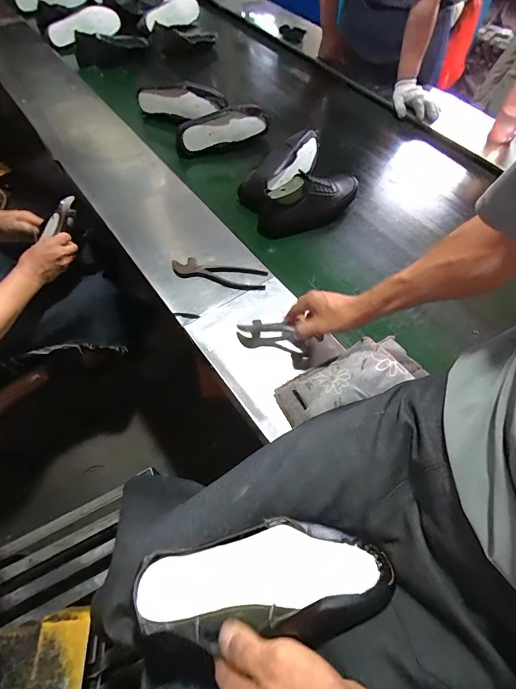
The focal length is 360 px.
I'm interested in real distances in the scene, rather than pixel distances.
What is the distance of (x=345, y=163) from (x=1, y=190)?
1.681 metres

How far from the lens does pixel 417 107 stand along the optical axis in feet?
3.662

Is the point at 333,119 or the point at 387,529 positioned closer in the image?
the point at 387,529

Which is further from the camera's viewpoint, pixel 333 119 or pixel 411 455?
pixel 333 119

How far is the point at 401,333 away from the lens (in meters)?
0.739

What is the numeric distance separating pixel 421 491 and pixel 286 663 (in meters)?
0.210

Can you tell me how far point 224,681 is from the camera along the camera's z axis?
30.0cm

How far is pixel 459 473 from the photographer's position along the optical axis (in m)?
0.339

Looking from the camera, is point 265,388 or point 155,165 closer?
point 265,388

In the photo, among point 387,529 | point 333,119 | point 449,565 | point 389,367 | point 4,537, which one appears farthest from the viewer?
point 333,119

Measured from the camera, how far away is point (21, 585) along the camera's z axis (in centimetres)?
84.6

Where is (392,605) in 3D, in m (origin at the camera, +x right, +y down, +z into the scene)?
(0.138, 0.266, 0.364)

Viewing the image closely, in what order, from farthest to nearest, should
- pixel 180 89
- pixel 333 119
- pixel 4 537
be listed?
pixel 333 119 → pixel 4 537 → pixel 180 89

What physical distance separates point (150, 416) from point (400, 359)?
3.140 feet

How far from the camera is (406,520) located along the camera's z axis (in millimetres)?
395

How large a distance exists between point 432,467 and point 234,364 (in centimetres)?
36.5

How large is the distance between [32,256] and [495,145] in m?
1.280

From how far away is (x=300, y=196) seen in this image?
2.660 ft

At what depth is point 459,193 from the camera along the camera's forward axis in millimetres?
1130

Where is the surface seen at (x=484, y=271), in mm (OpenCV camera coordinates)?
(280, -90, 442)

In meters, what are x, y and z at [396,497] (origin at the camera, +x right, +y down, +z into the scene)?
(0.155, 0.172, 0.401)

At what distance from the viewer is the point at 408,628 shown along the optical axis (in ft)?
1.132

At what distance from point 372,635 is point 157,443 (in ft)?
3.512
